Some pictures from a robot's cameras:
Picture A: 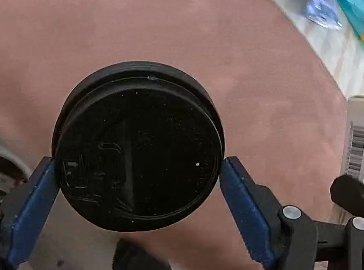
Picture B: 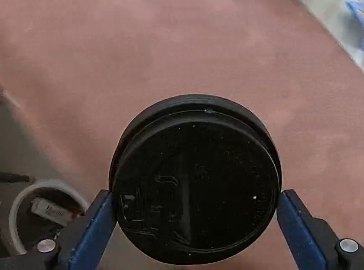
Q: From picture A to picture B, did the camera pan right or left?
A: left
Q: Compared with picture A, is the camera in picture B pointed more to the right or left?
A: left
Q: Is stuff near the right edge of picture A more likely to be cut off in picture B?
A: yes
